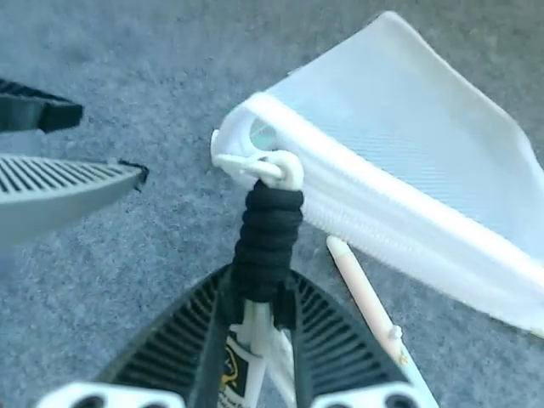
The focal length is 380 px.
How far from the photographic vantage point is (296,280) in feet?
0.392

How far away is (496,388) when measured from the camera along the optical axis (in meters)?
0.198

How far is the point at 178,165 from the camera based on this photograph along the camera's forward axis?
0.857 ft

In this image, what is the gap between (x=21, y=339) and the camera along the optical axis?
20.6cm

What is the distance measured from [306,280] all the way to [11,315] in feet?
0.614

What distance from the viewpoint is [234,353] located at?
0.122m

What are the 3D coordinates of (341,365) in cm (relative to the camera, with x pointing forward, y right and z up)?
(8.4, 1.3, -3.5)

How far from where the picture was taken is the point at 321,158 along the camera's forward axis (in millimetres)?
124

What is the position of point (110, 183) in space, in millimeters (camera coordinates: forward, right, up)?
(146, -65, 8)

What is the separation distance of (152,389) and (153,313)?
0.479 ft

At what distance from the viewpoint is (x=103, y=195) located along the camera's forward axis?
0.142 meters

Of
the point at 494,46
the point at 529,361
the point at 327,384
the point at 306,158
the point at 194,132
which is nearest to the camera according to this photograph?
the point at 327,384

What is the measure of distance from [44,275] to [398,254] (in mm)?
201

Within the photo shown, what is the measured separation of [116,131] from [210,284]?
0.656 feet

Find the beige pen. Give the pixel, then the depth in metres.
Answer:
(365,297), 0.213 metres

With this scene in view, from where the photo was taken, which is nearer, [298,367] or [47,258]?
[298,367]

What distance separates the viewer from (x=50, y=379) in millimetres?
196

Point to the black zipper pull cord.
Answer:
(269,229)

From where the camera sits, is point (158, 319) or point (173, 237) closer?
point (158, 319)
